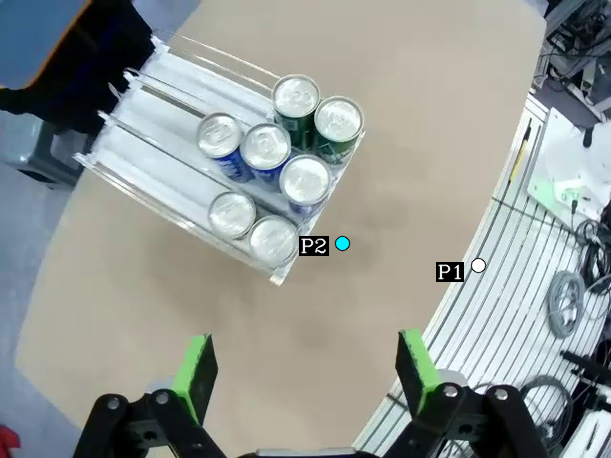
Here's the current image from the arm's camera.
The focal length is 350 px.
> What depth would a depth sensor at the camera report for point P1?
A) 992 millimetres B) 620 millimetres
B
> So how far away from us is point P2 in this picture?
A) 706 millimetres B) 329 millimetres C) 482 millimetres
C
